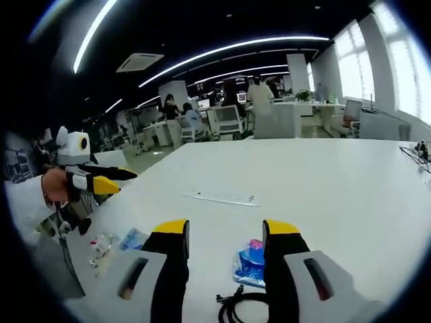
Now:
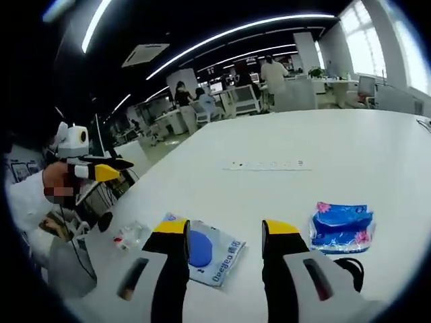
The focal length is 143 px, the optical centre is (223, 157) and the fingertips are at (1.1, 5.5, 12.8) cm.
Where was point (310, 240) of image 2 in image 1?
[235, 271]
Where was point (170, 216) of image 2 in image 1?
[135, 230]
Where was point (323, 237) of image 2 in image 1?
[248, 271]
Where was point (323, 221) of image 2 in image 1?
[248, 257]
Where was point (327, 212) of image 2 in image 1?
[259, 249]
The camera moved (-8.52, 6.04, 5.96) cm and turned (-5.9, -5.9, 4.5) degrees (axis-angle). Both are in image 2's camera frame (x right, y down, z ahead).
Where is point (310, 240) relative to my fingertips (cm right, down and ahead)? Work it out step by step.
In image 1: (235, 271)
Lens distortion: too large to triangulate
Depth by eye ≈ 17.8 cm
Right of the camera ≈ 15.0 cm
Down from the camera ≈ 14.3 cm
Offset = (right, down, depth) - fingertips = (15.0, 14.3, 17.8) - (1.1, 5.5, 12.8) = (13.9, 8.8, 5.0) cm
Between the fingers? no
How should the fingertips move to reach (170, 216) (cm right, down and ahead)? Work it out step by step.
In image 1: (135, 230)
Lens distortion: too large to triangulate
Depth by eye ≈ 32.3 cm
Right of the camera ≈ -13.4 cm
Down from the camera ≈ 15.1 cm
Offset = (right, down, depth) - fingertips = (-13.4, 15.1, 32.3) - (1.1, 5.5, 12.8) = (-14.5, 9.6, 19.5) cm
Between the fingers? no
